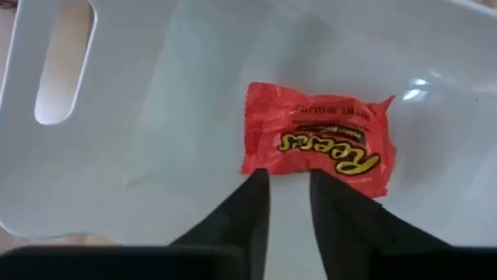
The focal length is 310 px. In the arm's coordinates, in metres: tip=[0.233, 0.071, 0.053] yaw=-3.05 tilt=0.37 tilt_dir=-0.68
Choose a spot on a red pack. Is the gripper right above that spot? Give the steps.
Red pack: pixel (323, 130)
Where the gripper would land: (303, 163)
Error right in the image ≈ 0.009 m
Error up in the image ≈ 0.014 m
Image right, in the arm's axes = (cos(yaw), sin(yaw)) = (cos(-3.05), sin(-3.05)) = (-0.996, -0.091)
Image up, in the arm's axes = (-sin(yaw), cos(yaw)) = (0.091, -0.996)
Move = error right × image right + error up × image up = 0.009 × (-0.996, -0.091) + 0.014 × (0.091, -0.996) = (-0.008, -0.015) m
Target = tip + move = (0.233, 0.071) + (-0.008, -0.015) = (0.225, 0.056) m
Distance to move = √((-0.008)² + (-0.015)²) = 0.017 m
Lined up (within 0.02 m)? 0.017 < 0.02, so yes
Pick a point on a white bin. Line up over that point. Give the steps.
White bin: pixel (307, 21)
Where the gripper would land: (303, 163)
Error right in the image ≈ -0.002 m
Error up in the image ≈ 0.068 m
Image right, in the arm's axes = (cos(yaw), sin(yaw)) = (cos(-3.05), sin(-3.05)) = (-0.996, -0.091)
Image up, in the arm's axes = (-sin(yaw), cos(yaw)) = (0.091, -0.996)
Move = error right × image right + error up × image up = -0.002 × (-0.996, -0.091) + 0.068 × (0.091, -0.996) = (0.008, -0.068) m
Target = tip + move = (0.233, 0.071) + (0.008, -0.068) = (0.241, 0.003) m
Distance to move = √(0.008² + (-0.068)²) = 0.068 m
Lined up to begin with (within 0.02 m)? 0.068 ≥ 0.02, so no
